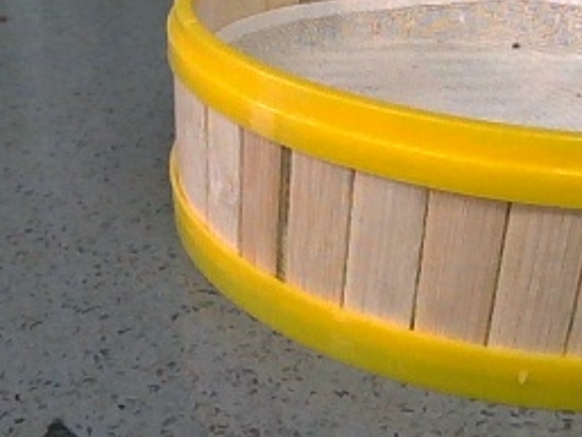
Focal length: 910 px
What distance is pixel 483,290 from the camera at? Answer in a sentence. In this image, the depth of pixel 483,290 is roughly 19.7 centimetres.
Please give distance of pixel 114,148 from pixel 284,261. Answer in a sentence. In the real scene, pixel 114,148 and pixel 284,261 are separated by 13.3 centimetres, point to point.
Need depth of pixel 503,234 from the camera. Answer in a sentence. Pixel 503,234 sits 19.0 centimetres from the camera.
